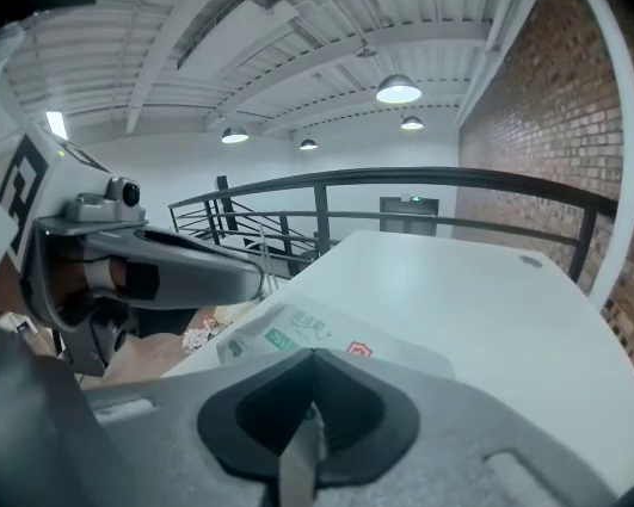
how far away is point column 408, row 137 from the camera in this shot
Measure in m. 4.684 m
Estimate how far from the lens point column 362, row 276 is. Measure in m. 0.330 m
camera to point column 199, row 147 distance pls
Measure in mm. 3660 mm
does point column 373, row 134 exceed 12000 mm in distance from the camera No
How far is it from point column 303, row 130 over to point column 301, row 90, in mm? 3120 mm
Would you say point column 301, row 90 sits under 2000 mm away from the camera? No
